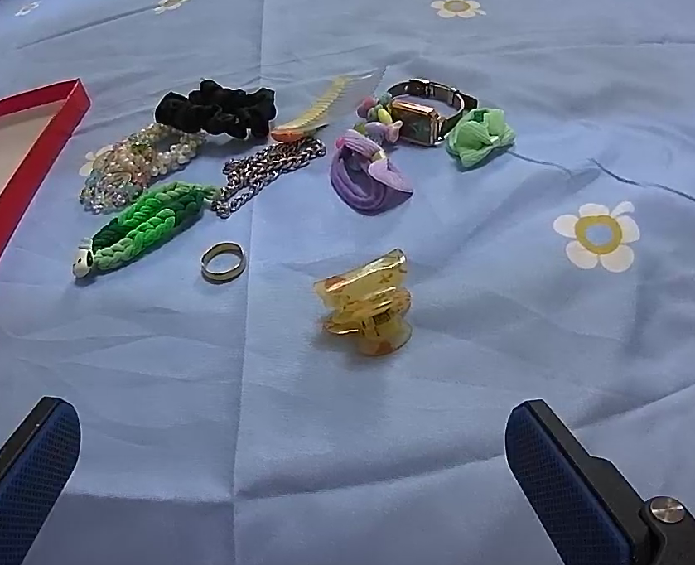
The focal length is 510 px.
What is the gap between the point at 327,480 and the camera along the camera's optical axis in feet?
0.596

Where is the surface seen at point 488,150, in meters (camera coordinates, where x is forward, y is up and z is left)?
(0.280, 0.075, -0.082)

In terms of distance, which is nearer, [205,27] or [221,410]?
[221,410]

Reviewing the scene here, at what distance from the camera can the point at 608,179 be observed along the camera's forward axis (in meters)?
0.260

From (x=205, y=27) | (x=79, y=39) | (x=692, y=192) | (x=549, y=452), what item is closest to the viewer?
(x=549, y=452)

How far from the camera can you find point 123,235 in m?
0.275

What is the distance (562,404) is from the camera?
18.9cm

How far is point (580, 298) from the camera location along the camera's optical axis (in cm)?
21.7

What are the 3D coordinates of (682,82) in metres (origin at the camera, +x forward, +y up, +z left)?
(0.324, 0.153, -0.275)

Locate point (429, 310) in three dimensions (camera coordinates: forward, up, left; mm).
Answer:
(228, -13, -37)

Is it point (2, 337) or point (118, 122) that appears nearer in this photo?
point (2, 337)

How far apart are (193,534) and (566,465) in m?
0.144

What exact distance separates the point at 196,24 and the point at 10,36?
14.42 inches

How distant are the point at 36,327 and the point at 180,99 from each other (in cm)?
18.5

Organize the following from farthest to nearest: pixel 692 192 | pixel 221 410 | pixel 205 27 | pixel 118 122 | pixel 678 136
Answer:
pixel 205 27, pixel 118 122, pixel 678 136, pixel 692 192, pixel 221 410

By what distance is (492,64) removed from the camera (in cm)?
35.7

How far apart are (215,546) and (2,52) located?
0.693 meters

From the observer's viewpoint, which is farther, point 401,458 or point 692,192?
point 692,192

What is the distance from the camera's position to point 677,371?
0.190 meters

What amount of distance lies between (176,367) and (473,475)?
13.5cm

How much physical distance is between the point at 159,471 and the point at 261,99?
24.5 centimetres

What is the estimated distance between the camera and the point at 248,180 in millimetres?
300

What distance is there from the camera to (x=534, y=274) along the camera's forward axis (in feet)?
0.752
